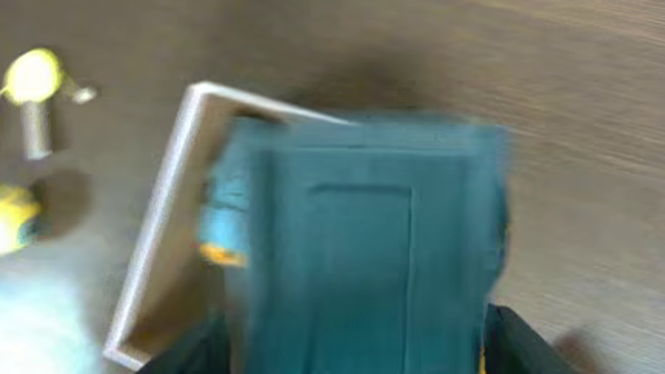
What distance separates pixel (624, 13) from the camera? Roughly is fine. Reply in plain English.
Around 37 cm.
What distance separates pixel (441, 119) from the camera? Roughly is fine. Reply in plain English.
Around 39 cm.
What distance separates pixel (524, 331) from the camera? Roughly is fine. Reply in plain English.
Around 8 cm.
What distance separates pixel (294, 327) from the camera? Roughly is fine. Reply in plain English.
Around 8 cm.
